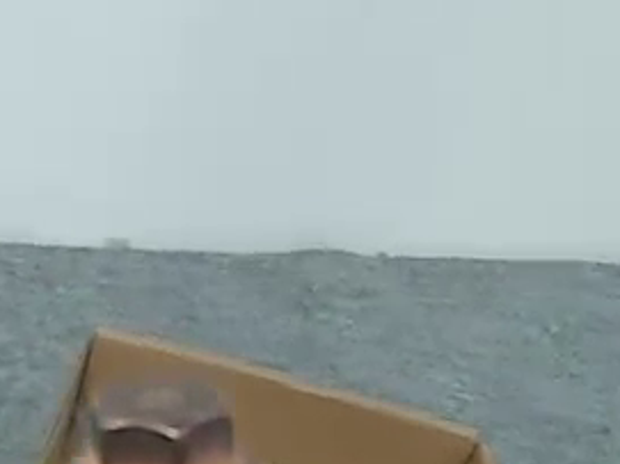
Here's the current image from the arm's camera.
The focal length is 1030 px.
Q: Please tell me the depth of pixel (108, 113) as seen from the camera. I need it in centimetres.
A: About 49.9 centimetres from the camera.
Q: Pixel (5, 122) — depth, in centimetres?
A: It's 48.1 centimetres away.
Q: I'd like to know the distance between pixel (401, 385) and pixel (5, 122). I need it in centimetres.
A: That's roughly 22.3 centimetres.
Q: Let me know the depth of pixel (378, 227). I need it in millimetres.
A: 597 millimetres or so.
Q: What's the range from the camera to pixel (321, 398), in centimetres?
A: About 40.2 centimetres.
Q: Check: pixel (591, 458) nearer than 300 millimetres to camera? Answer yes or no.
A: No.
